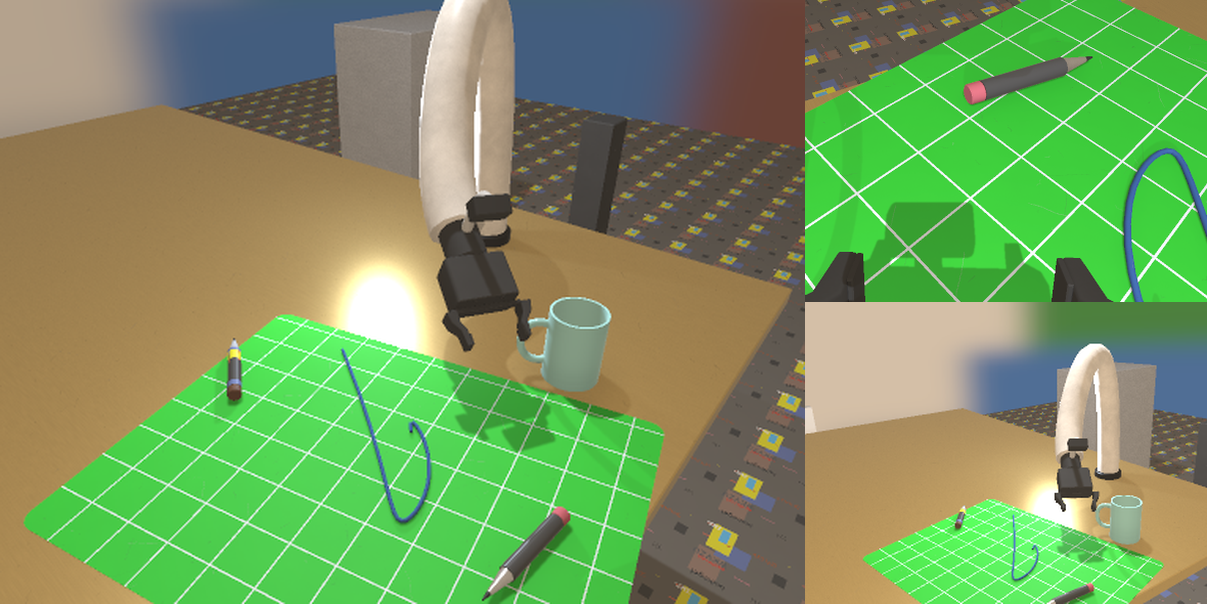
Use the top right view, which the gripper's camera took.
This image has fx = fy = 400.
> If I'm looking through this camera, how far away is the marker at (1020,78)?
32.2 cm
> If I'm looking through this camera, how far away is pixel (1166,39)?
41.6 cm
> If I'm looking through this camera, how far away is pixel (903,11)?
183.4 cm
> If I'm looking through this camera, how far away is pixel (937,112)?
30.5 cm
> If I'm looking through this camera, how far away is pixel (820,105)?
29.3 cm
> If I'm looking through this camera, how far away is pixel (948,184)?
26.3 cm
